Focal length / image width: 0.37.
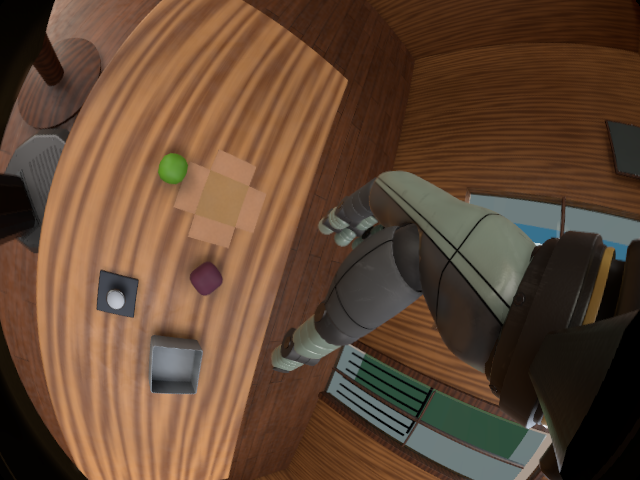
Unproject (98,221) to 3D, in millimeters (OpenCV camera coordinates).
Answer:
(-428, -36, 320)

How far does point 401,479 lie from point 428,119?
3.69m

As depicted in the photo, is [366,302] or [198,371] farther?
[198,371]

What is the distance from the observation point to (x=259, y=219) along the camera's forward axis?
1.847ft

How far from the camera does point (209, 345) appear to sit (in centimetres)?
51.7

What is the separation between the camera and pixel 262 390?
5.780 feet

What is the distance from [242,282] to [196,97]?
446 millimetres

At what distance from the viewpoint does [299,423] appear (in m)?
2.17

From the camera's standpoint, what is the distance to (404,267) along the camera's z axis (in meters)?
0.09

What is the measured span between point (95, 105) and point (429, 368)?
90.98 inches

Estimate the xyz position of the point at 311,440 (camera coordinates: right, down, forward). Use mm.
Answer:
(-102, 2397, 2151)

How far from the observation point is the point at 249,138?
506mm

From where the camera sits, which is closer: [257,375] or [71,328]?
[71,328]

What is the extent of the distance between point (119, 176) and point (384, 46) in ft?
9.76

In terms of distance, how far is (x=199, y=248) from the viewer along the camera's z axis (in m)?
0.48

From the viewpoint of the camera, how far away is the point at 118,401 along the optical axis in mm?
347

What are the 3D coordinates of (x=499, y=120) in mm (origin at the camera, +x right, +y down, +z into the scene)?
(1699, -1131, 1611)

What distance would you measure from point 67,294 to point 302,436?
10.063ft

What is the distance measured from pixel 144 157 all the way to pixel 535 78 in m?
3.07

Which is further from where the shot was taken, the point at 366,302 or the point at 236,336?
the point at 236,336

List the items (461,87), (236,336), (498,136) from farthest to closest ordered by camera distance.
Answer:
(461,87) > (498,136) > (236,336)

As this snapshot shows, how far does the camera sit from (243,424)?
1.67 m

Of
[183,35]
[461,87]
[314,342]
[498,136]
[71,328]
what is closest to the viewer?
[314,342]
